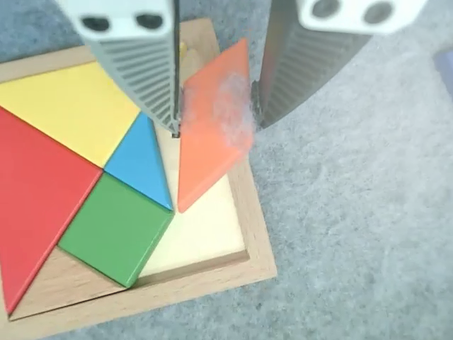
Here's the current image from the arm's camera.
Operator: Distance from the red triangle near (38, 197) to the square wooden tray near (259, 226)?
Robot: 94 mm
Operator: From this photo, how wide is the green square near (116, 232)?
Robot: 35 mm
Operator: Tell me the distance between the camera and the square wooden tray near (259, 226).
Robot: 136 mm
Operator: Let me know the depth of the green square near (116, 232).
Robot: 133 mm
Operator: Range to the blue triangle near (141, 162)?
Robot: 138 mm
